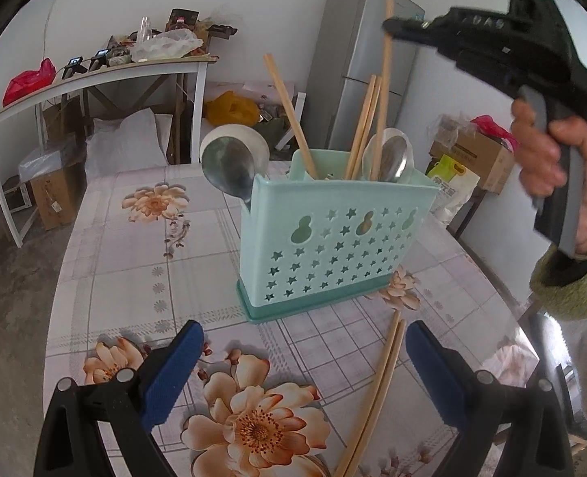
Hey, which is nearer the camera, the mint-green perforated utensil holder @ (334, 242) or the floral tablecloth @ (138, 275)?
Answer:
Closer: the mint-green perforated utensil holder
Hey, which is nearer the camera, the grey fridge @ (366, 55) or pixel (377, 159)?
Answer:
Closer: pixel (377, 159)
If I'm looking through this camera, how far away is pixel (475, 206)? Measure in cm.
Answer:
Roughly 126.4 cm.
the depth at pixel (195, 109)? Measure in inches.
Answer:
Estimated at 30.3 in.
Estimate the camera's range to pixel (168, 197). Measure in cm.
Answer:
36.5 cm from the camera.
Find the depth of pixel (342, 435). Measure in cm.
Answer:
14.9 cm from the camera.
